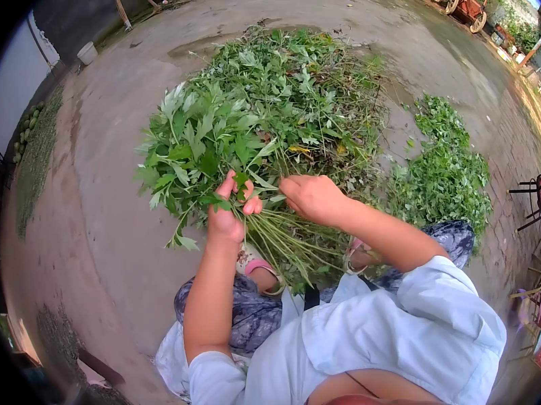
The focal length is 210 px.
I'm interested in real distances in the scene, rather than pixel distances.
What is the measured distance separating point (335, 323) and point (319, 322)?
22mm

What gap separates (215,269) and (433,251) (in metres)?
0.358

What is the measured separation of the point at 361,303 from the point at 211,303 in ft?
0.731

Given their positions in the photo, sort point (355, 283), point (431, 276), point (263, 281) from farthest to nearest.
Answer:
point (263, 281)
point (355, 283)
point (431, 276)

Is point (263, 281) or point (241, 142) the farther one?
point (263, 281)

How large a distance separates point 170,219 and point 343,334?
84.3cm

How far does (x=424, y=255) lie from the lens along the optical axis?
254mm

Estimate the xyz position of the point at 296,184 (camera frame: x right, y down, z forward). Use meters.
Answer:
(0.041, -0.028, 0.321)

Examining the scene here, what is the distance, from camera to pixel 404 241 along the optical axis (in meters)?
0.254

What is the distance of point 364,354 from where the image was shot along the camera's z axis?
0.177 metres

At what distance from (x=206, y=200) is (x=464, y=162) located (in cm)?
130.4

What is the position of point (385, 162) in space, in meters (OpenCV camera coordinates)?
(0.532, -0.187, 0.844)

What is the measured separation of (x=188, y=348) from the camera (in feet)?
0.875

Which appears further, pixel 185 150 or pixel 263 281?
pixel 263 281

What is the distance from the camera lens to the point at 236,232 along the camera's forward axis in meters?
0.309

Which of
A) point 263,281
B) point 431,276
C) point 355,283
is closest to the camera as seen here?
point 431,276

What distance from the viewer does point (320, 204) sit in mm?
307

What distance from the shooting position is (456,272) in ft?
0.677

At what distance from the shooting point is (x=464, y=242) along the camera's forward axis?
0.345 meters

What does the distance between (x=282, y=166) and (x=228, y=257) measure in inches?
10.69

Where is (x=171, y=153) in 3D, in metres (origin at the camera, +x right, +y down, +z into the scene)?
(-0.119, -0.057, 0.222)

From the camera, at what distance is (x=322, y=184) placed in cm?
31.8
